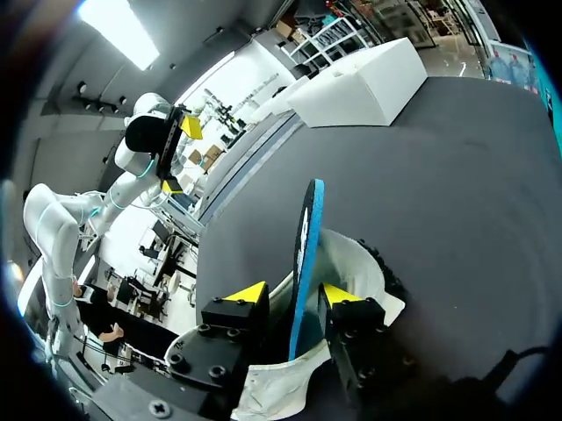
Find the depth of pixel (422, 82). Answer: Approximately 0.318m
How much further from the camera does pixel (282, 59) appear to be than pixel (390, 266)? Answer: Approximately 3.306m
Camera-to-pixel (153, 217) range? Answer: Approximately 3.942m
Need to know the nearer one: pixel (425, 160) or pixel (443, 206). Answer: Pixel (443, 206)
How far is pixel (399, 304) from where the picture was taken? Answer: Approximately 0.145m
